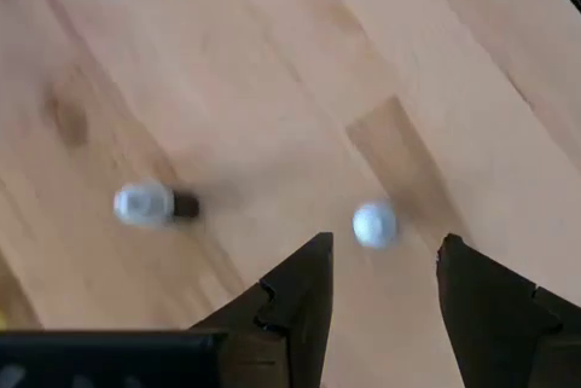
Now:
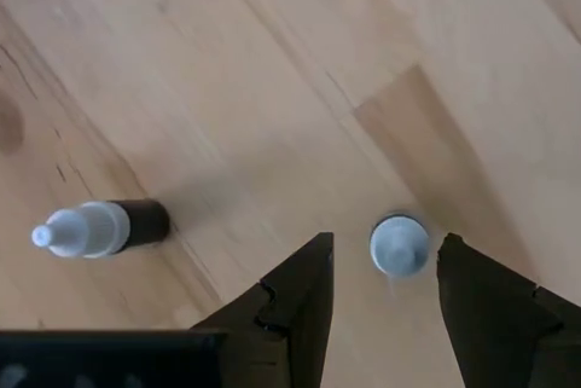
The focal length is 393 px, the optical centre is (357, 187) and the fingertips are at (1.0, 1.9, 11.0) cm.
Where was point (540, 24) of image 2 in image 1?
[488, 75]
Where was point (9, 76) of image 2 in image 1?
[79, 89]
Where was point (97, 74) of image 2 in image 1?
[149, 90]
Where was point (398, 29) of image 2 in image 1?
[380, 69]
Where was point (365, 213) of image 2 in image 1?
[351, 206]
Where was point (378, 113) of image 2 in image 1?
[364, 131]
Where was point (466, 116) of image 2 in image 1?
[431, 138]
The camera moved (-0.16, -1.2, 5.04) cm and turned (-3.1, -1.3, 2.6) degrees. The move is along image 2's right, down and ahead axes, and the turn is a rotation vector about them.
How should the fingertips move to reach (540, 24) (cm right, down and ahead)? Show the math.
In image 1: (488, 75)
Lens distortion: small
Corrected for the turn = (488, 75) rotated by (3.1, 1.3, -2.6) degrees = (495, 44)
Parallax in x = 495 - 540 = -45 px
Pixels from centre = 495 - 357 = 138 px
Depth = (focal length × move right - pixels from centre × move ahead) / parallax = (393 × (-0.16) - 138 × 5.04) / (-45) = (-62.88 - 695.52) / (-45) = -758.4 / (-45) = 16.9 cm
Right of the camera ≈ 8.0 cm
Down from the camera ≈ -7.1 cm
From the fingertips = (right, down, depth) - fingertips = (8.0, -7.1, 16.9) - (1.0, 1.9, 11.0) = (7.0, -9.0, 5.9) cm
Between the fingers? no
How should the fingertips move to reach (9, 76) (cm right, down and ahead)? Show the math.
In image 1: (79, 89)
Lens distortion: small
Corrected for the turn = (79, 89) rotated by (3.1, 1.3, -2.6) degrees = (84, 80)
Parallax in x = 84 - 9 = 75 px
Pixels from centre = 84 - 357 = -273 px
Depth = (focal length × move right - pixels from centre × move ahead) / parallax = (393 × (-0.16) - (-273) × 5.04) / 75 = (-62.88 - (-1375.92)) / 75 = 1313.04 / 75 = 17.5 cm
Right of the camera ≈ -15.7 cm
Down from the camera ≈ -5.1 cm
From the fingertips = (right, down, depth) - fingertips = (-15.7, -5.1, 17.5) - (1.0, 1.9, 11.0) = (-16.7, -7.0, 6.5) cm
Between the fingers? no
